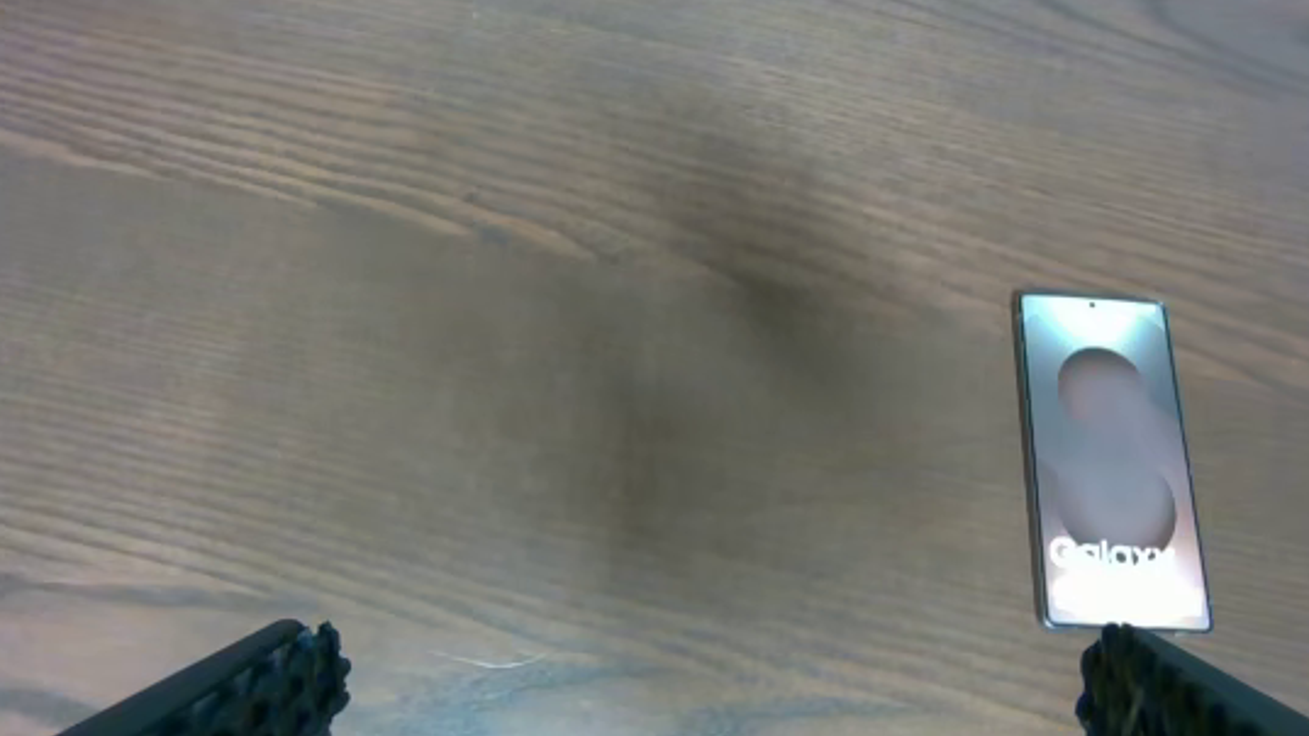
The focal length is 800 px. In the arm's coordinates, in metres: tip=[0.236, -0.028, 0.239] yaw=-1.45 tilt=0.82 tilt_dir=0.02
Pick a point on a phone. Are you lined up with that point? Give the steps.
Phone: pixel (1110, 486)
Where the gripper would land if lowered vertically: (645, 685)
Offset right in the image ≈ 0.217 m
Offset up in the image ≈ 0.089 m
Image right, in the arm's axes = (cos(yaw), sin(yaw)) = (cos(-1.45), sin(-1.45)) = (0.121, -0.993)
Image up, in the arm's axes = (-sin(yaw), cos(yaw)) = (0.993, 0.121)
Move = offset right * image right + offset up * image up = 0.217 * (0.121, -0.993) + 0.089 * (0.993, 0.121) = (0.115, -0.205) m
Target = tip + move = (0.236, -0.028) + (0.115, -0.205) = (0.351, -0.233) m
Distance to move = sqrt(0.115^2 + (-0.205)^2) = 0.235 m
Lined up (within 0.02 m)? 0.235 >= 0.02, so no
